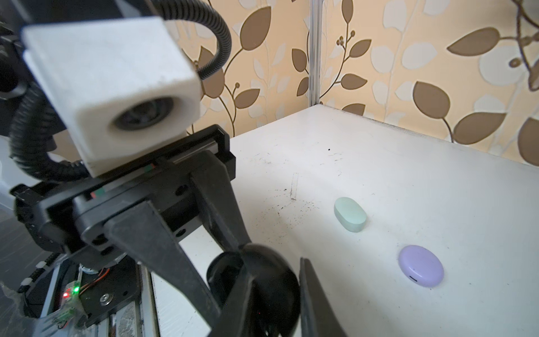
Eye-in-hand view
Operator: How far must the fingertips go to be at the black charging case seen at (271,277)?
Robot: 1.3 centimetres
